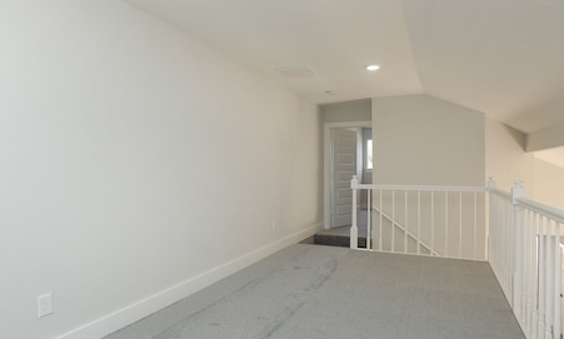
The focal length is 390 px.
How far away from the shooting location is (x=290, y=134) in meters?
5.34

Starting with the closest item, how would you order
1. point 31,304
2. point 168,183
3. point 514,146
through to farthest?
point 31,304 → point 168,183 → point 514,146

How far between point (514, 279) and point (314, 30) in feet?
7.68

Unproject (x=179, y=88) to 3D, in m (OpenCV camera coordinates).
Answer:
(-0.83, -0.66, 3.07)

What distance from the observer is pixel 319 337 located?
238 centimetres

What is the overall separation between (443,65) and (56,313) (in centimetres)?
375

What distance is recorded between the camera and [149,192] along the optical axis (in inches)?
109

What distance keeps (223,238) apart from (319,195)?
299cm

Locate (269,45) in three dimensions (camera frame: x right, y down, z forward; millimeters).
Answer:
(-119, -1112, 3460)

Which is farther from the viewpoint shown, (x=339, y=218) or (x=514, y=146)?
(x=339, y=218)

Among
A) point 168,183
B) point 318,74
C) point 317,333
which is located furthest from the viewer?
point 318,74

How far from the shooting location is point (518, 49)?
9.03 ft

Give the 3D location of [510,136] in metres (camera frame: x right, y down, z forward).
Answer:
(3.20, -0.46, 5.63)

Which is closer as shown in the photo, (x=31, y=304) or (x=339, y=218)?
(x=31, y=304)

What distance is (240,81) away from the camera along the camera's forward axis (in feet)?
13.2

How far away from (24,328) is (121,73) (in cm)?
160

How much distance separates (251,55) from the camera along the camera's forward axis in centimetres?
376

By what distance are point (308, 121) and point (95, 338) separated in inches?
172

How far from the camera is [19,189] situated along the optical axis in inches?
75.1

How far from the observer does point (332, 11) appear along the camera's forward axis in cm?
273

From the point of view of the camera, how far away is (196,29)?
10.1ft

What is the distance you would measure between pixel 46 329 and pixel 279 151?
133 inches
